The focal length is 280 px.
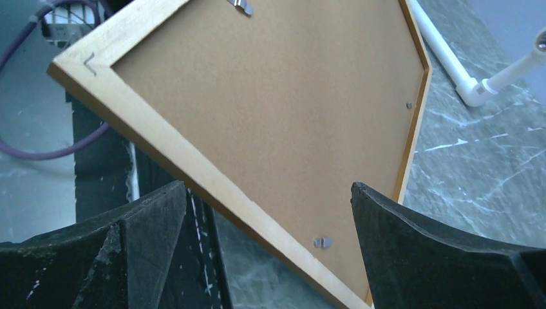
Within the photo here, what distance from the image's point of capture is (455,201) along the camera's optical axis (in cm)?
40.4

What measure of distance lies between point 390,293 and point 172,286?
0.754ft

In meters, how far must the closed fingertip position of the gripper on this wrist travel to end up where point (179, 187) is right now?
0.045

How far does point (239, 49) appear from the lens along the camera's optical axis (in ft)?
0.636

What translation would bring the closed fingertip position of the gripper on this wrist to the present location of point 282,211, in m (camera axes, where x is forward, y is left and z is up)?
(0.060, -0.009, -0.025)

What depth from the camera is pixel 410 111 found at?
1.391 feet

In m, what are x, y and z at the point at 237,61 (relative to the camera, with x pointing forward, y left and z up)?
(0.192, 0.028, 0.063)

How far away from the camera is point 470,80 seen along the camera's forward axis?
0.490 m

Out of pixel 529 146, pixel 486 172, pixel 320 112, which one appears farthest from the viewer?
pixel 529 146

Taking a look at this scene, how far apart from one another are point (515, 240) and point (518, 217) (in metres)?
0.042

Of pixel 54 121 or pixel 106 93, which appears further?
pixel 54 121

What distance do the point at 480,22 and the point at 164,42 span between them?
2.586ft

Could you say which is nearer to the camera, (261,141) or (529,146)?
(261,141)

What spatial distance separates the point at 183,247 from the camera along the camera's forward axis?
0.279 m

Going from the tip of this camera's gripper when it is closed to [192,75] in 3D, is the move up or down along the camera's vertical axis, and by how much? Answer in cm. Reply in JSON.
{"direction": "up", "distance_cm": 6.5}

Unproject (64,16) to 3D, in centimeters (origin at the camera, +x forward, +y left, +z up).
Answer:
(34.9, 26.9, 17.3)

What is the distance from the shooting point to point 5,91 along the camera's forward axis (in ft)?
0.958

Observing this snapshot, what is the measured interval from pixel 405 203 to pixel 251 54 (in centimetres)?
29.7

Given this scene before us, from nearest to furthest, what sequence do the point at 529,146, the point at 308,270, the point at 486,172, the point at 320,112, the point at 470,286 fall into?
the point at 470,286 → the point at 308,270 → the point at 320,112 → the point at 486,172 → the point at 529,146

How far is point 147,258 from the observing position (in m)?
0.106

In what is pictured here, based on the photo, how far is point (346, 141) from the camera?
0.924 ft

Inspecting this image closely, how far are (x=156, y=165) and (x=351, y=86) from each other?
229 millimetres

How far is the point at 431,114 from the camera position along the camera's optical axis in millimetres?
470

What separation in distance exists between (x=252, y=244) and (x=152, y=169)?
0.442 ft

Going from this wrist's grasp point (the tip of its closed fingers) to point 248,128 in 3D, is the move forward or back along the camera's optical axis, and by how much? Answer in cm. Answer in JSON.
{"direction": "forward", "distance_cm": 4.4}

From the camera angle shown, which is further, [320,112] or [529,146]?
[529,146]

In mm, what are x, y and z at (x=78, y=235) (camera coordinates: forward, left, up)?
(77, 56, -23)
